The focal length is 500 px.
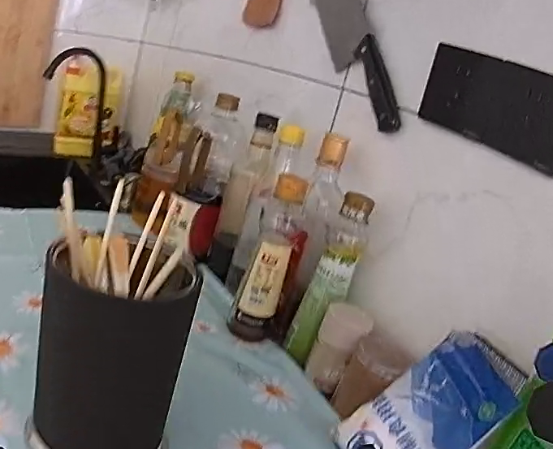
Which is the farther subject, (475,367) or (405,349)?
(405,349)

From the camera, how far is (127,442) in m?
0.324

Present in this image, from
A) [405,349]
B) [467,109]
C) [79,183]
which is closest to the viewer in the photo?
[467,109]

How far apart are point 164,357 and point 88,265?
0.089 meters

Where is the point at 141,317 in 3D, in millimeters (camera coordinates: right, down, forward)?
(-80, 55, 287)

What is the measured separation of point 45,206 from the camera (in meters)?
1.170

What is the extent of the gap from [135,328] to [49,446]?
136mm

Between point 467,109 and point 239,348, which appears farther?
point 239,348

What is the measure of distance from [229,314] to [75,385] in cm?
32.0

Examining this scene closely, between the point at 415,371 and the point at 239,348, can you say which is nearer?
the point at 415,371

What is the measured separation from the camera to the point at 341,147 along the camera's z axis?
0.576 metres

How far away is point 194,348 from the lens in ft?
1.766

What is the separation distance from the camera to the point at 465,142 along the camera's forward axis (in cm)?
48.3

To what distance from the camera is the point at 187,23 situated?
102.2cm

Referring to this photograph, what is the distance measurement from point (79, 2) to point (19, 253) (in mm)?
789

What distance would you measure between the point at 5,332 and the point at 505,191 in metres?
0.518

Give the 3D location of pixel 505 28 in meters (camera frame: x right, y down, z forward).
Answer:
(0.233, -0.203, 0.441)

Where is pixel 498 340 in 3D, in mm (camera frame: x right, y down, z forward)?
(214, 98, 433)

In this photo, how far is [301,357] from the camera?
566 millimetres

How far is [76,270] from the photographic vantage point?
329 millimetres

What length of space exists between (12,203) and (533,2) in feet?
3.771

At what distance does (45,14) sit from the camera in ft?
3.478

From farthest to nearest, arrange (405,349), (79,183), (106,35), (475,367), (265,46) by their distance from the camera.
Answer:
(106,35)
(79,183)
(265,46)
(405,349)
(475,367)
